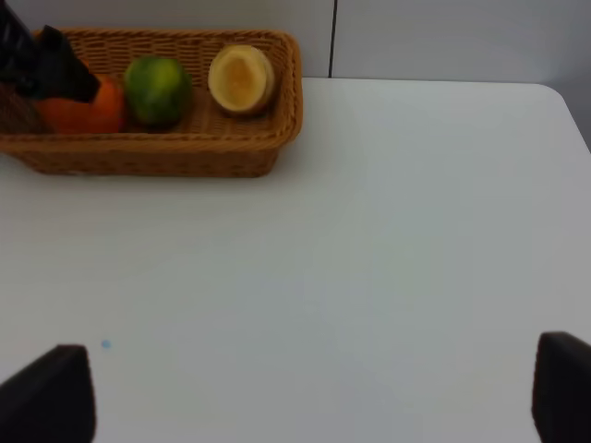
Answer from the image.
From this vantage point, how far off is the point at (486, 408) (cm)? 38.3
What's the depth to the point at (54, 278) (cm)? 45.4
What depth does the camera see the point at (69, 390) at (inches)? 4.3
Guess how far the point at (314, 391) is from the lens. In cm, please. 38.9
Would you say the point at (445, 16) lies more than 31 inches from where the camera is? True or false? False
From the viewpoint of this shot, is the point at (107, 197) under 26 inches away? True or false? True
